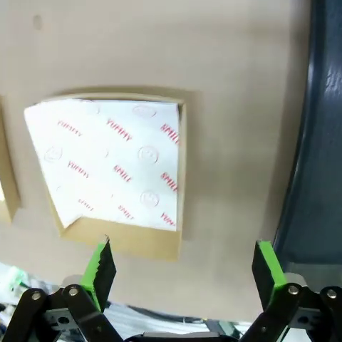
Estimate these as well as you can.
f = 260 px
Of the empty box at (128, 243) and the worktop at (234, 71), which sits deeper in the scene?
the empty box
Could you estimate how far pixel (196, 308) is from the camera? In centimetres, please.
29.5 cm
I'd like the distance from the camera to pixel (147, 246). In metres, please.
0.242 m
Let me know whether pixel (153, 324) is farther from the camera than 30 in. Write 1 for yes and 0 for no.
0
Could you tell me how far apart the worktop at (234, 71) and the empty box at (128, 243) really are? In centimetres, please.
18.2 cm
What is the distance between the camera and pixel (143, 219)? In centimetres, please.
25.0 cm
